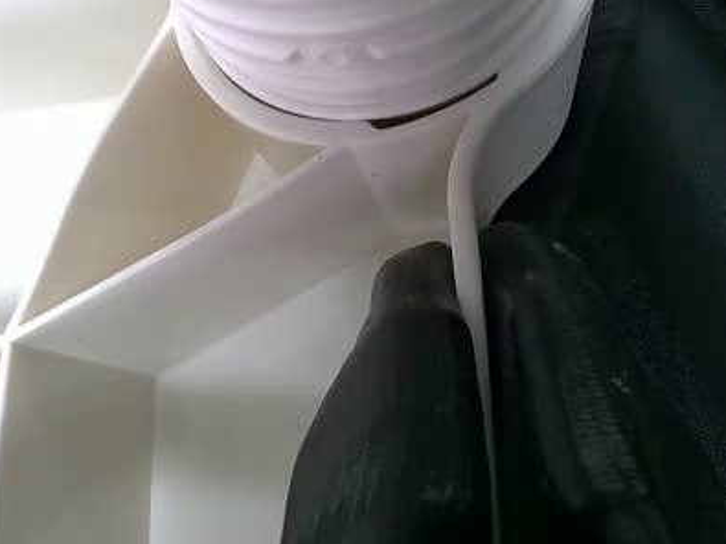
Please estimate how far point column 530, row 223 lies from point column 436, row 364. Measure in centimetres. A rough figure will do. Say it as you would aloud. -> Five centimetres.
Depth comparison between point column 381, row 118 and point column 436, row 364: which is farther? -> Point column 381, row 118.
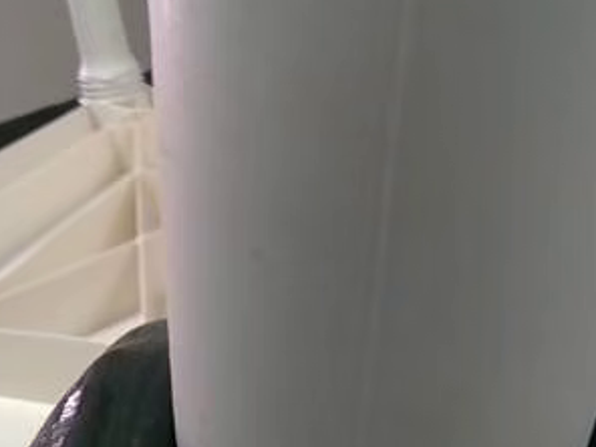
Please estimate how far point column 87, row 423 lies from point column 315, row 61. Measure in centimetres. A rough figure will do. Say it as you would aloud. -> Three centimetres.
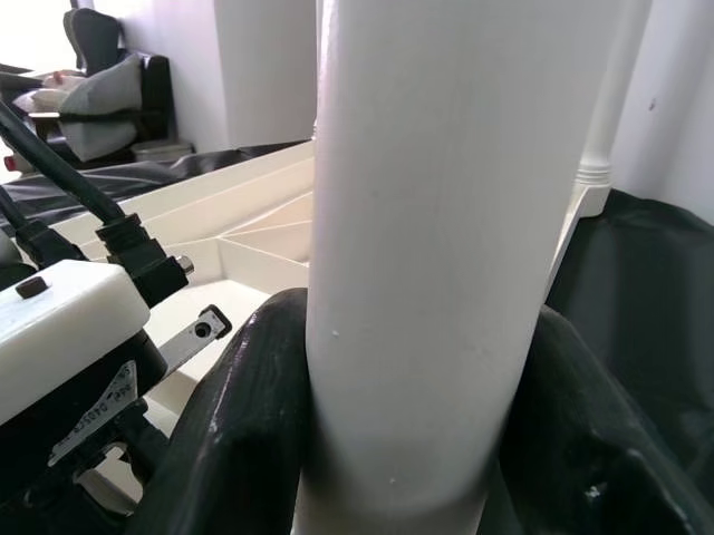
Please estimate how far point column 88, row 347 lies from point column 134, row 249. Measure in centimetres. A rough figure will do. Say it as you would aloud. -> Four centimetres.
